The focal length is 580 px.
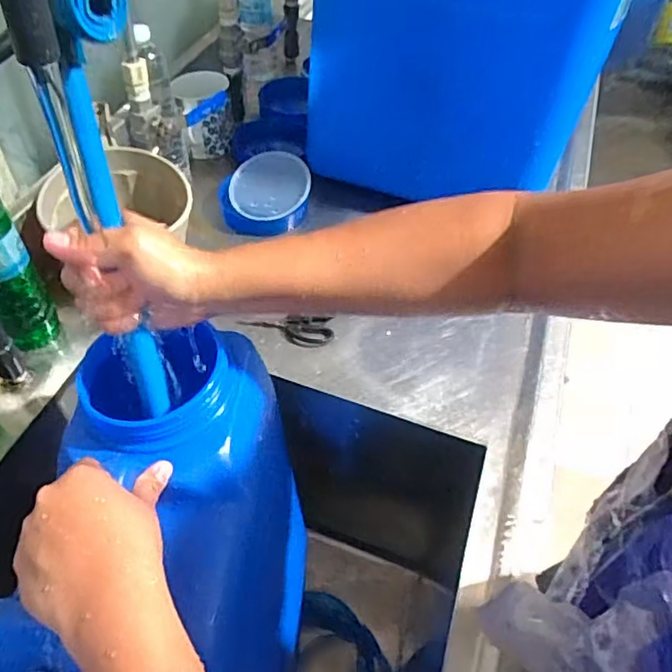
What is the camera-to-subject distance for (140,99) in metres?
0.65

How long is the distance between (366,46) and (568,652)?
71.5cm

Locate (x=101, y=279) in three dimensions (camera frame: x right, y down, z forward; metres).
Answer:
(-0.154, -0.037, 0.359)

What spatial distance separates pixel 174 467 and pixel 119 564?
0.12 m

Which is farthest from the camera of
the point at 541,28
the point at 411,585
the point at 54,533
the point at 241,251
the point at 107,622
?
the point at 411,585

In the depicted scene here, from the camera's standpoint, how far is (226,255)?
38.8 cm

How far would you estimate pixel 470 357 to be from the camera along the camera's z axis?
2.137ft

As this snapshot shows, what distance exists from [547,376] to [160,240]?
1.474 feet

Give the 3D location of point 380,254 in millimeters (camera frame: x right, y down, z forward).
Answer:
(27, -54, 390)

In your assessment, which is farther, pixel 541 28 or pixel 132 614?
pixel 541 28

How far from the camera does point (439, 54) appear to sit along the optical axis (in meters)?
0.68

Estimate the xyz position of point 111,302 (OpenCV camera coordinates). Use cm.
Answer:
(-15.2, -2.2, 37.0)

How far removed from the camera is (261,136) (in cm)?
90.7

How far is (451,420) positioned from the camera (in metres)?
0.59

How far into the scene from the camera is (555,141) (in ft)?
2.40

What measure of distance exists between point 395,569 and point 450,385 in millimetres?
349

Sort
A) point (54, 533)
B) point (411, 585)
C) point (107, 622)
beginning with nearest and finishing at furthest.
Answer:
point (107, 622) → point (54, 533) → point (411, 585)

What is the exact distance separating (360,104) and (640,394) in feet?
1.75

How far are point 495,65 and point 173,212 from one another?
400mm

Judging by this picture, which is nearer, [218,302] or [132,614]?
[132,614]

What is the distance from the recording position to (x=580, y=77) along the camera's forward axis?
2.177 ft

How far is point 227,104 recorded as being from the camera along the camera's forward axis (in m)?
0.81

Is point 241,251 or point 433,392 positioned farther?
point 433,392
